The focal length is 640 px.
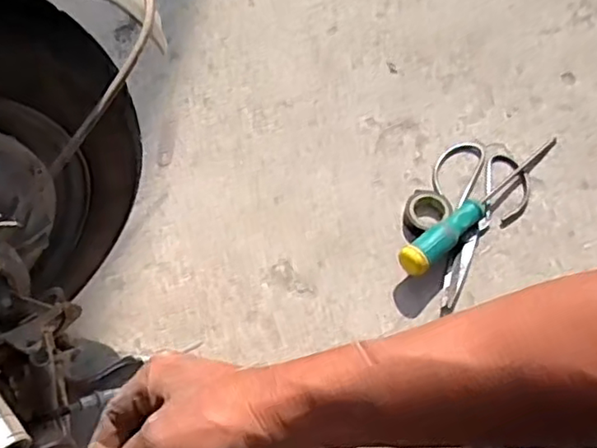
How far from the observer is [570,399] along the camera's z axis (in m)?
0.27

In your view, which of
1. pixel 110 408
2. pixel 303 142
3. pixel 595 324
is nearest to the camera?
pixel 595 324

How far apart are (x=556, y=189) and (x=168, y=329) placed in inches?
16.58

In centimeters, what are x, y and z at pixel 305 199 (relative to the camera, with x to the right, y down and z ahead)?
(0.8, -2.6, 67.3)

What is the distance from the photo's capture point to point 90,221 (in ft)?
1.58

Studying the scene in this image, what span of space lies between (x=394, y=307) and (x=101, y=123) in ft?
1.11

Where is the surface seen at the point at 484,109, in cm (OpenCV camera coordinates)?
(21.0, -13.0, 72.2)

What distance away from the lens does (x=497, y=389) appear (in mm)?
283

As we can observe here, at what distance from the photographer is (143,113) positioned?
0.71m

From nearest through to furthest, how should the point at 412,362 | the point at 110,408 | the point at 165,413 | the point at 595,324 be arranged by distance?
1. the point at 595,324
2. the point at 412,362
3. the point at 165,413
4. the point at 110,408

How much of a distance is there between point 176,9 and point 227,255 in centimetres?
34.1

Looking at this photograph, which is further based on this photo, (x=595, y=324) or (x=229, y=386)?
(x=229, y=386)

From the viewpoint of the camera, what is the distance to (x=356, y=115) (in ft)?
2.36

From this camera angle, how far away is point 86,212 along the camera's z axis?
1.548ft

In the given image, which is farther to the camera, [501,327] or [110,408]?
[110,408]

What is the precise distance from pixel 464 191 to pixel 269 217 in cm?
20.9

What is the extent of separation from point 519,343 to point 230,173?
17.88 inches

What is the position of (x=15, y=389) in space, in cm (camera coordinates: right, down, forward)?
(-18.8, 11.0, 41.9)

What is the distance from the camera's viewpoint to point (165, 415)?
33.0cm

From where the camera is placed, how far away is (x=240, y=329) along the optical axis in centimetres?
60.5

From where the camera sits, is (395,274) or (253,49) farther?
(253,49)

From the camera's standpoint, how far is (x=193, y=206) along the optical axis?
66.5 cm

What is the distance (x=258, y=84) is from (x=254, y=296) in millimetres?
259
